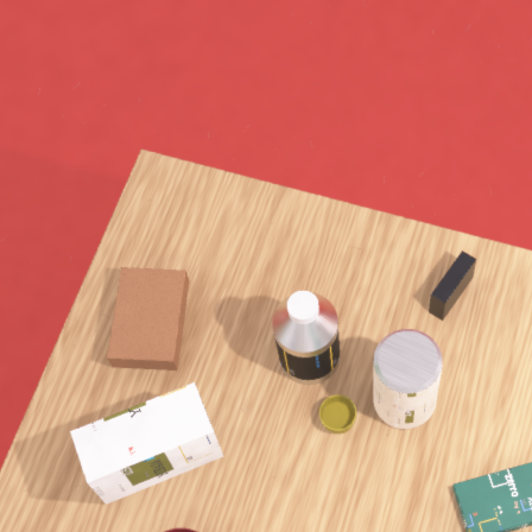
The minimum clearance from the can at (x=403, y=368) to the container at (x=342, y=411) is 0.8 inches.
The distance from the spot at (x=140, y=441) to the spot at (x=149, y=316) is 6.5 inches.
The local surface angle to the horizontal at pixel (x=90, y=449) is 0 deg.
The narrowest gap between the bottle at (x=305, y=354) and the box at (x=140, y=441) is 3.6 inches.
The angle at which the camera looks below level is 64 deg.
